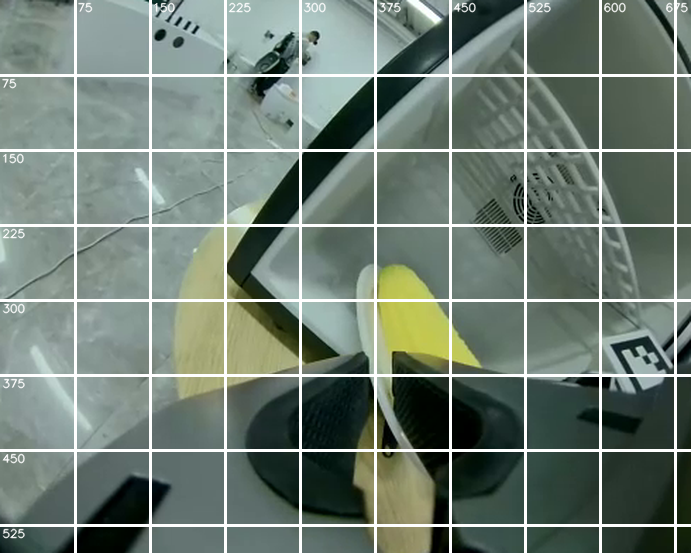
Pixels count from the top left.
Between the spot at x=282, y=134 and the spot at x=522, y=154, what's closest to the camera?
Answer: the spot at x=522, y=154
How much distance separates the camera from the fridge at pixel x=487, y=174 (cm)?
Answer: about 24.9 cm
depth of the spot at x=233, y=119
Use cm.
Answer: about 190.5 cm
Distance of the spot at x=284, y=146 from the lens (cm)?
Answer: about 250.5 cm
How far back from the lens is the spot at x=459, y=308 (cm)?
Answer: about 35.0 cm
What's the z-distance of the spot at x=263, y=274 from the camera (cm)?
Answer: about 16.3 cm
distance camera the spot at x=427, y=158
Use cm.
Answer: about 26.5 cm
